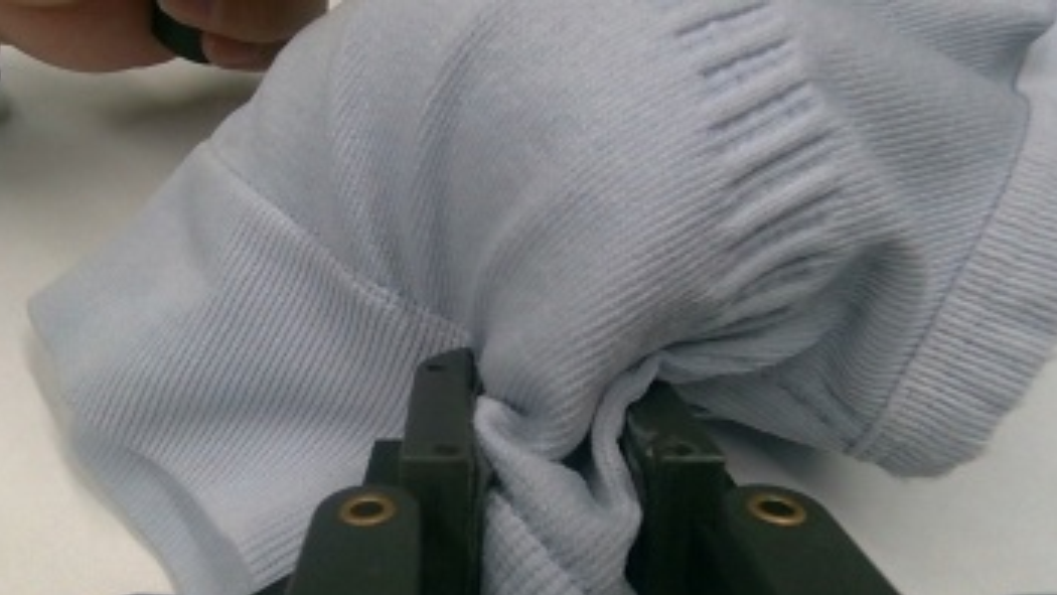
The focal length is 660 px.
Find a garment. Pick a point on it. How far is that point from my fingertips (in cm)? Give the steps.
Where the fingertips would meet: at (528, 400), depth ≈ 11.2 cm
Garment: at (747, 200), depth ≈ 7.2 cm
Ahead = object depth − fingertip depth = 7.2 − 11.2 = -4.0 cm
Right of the fingertips ≈ 2.1 cm
Down from the fingertips ≈ -2.4 cm
Straight-line distance = √(ahead² + right² + down²) = √((-4.0)² + 2.1² + (-2.4)²) = 5.1 cm
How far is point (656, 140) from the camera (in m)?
0.073
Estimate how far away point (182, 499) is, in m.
0.099
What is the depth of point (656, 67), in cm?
7.5
